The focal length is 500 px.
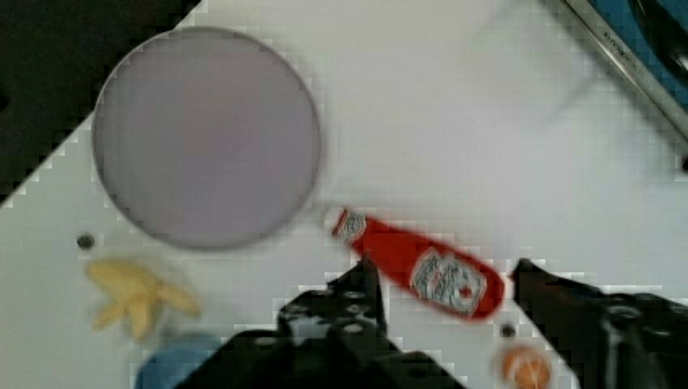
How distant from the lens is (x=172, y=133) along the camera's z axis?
0.514 metres

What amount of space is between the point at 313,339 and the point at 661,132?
0.575 m

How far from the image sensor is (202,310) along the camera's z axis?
0.528 metres

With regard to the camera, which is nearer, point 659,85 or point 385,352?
point 385,352

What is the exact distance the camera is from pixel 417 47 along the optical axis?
56.6 centimetres

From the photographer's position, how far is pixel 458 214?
552 mm

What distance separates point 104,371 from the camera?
20.56 inches

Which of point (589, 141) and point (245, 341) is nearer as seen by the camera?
point (245, 341)

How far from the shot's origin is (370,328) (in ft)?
0.366

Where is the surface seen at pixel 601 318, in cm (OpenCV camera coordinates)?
(6.2, 3.2, 12.4)

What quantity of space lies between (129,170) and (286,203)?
0.543 feet

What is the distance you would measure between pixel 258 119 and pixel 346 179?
11.4 centimetres

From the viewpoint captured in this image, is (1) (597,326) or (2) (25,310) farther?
(2) (25,310)

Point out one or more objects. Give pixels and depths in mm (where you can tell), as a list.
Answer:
- lilac round plate (206, 136)
- orange slice (524, 367): 537 mm
- ketchup (417, 263): 514 mm

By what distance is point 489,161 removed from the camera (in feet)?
1.817

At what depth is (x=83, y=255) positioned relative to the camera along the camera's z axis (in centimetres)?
52.7

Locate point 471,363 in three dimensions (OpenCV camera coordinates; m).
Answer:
(0.130, 0.189, 0.538)

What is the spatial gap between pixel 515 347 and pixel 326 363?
1.619 feet
